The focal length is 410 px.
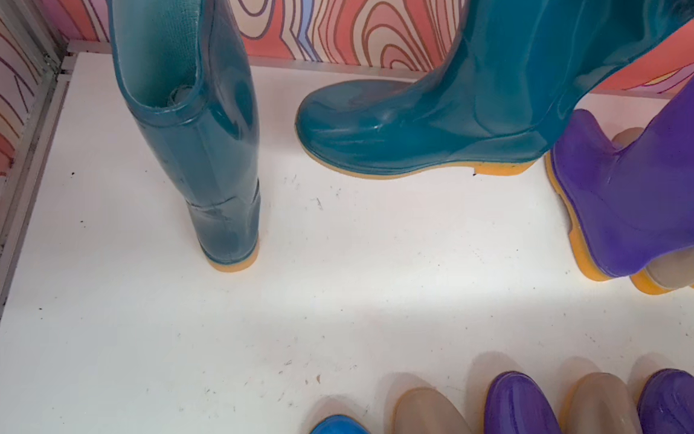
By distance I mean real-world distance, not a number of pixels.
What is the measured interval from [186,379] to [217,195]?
0.198 meters

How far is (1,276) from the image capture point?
448mm

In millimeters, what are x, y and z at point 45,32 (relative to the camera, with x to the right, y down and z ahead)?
(-383, -217, 591)

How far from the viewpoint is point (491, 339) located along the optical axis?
445mm

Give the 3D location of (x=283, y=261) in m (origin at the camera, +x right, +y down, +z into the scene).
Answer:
(-0.070, 0.049, 0.473)

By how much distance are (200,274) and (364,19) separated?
39.4 cm

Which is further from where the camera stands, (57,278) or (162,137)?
(57,278)

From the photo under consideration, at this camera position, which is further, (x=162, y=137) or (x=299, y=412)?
(x=299, y=412)

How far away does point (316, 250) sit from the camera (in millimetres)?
483

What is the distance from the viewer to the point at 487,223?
51.8 cm

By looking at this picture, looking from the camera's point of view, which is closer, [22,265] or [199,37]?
[199,37]

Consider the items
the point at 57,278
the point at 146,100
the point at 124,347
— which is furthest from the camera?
the point at 57,278

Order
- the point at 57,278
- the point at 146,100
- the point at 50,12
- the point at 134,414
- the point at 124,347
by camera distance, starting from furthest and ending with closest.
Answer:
the point at 50,12, the point at 57,278, the point at 124,347, the point at 134,414, the point at 146,100

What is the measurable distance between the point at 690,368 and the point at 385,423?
1.278 feet

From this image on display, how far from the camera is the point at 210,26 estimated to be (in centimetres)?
25.2

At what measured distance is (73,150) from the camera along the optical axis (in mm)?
520

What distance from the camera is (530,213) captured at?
1.743 feet

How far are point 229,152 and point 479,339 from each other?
32.9cm

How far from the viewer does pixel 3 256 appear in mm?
462

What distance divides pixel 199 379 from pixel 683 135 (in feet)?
1.732

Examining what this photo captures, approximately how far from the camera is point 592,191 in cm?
48.6

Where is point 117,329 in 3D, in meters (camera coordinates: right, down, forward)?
(-0.228, 0.108, 0.426)

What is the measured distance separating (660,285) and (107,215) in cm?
66.0
